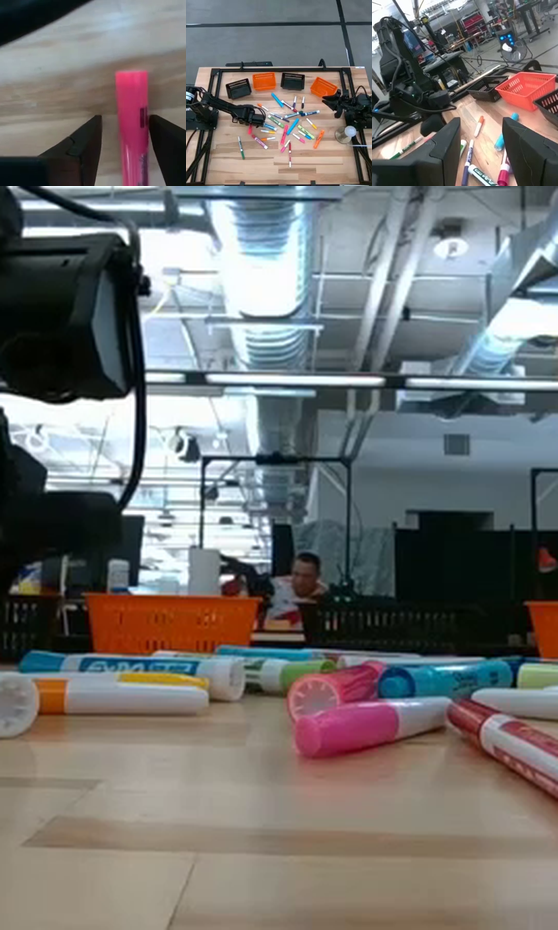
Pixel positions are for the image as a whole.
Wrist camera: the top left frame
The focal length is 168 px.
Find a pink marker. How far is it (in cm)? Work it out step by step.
Pixel: (132, 124)
Edges: (119, 128), (148, 128)
Span in pixels = 148 - 119 = 29 px
True span ≈ 1.8 cm
Distance from the camera = focal length × true span / span in pixels = 168 × 1.8 / 29 = 10.4 cm
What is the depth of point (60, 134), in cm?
11.5
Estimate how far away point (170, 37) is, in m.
0.103
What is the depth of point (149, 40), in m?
0.104
